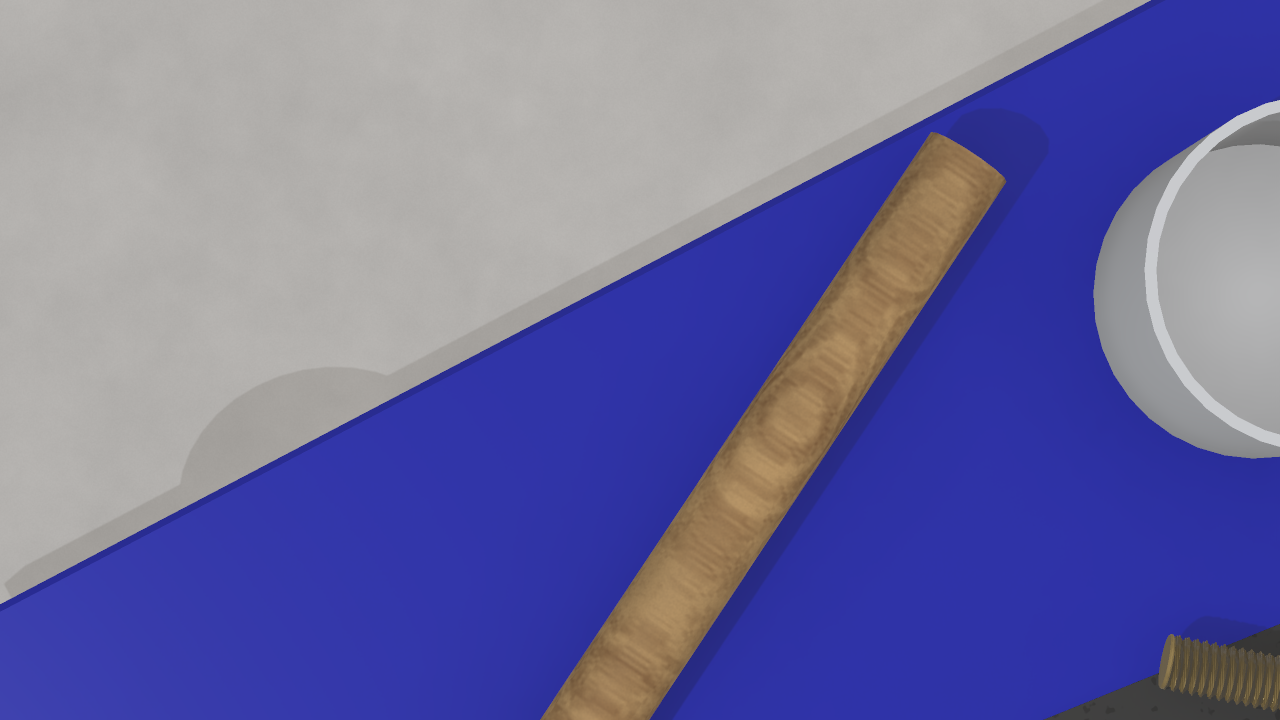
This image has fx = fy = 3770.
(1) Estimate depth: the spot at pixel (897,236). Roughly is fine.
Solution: roughly 1.03m
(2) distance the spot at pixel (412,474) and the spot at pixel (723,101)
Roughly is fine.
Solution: roughly 0.66m
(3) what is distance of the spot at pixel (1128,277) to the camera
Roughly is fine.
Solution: roughly 0.98m
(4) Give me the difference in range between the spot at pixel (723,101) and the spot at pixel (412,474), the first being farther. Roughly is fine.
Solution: roughly 0.64m
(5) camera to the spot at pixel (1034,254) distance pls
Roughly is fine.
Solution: roughly 1.06m
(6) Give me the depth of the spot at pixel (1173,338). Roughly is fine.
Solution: roughly 1.05m
